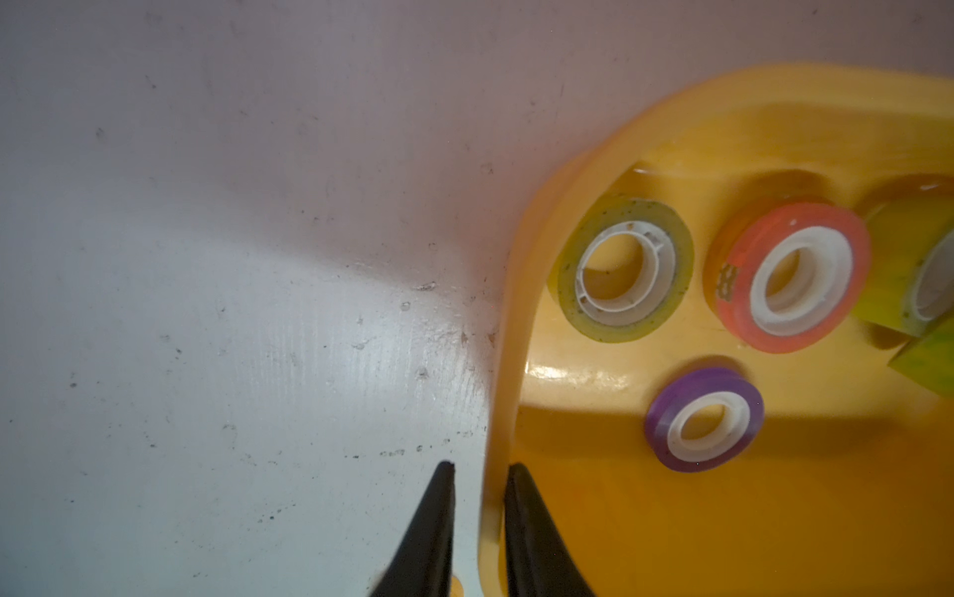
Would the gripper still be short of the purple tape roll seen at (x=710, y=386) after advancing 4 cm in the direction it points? Yes.
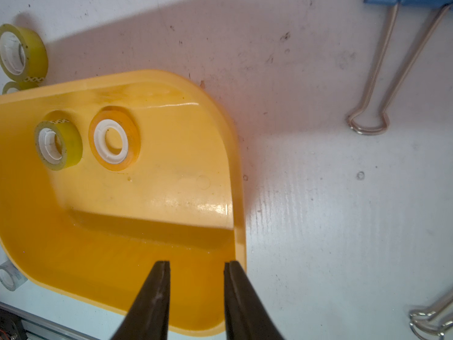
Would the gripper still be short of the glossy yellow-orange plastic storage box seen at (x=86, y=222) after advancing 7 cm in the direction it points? Yes.
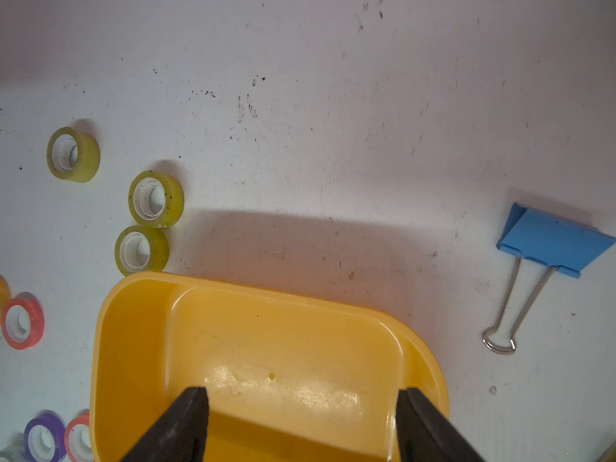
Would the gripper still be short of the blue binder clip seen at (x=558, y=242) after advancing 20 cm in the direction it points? No.
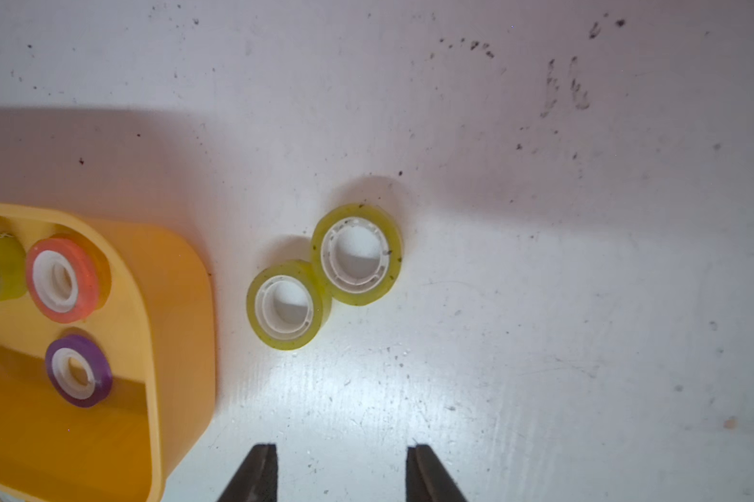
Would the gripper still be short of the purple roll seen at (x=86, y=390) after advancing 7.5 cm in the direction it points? Yes.
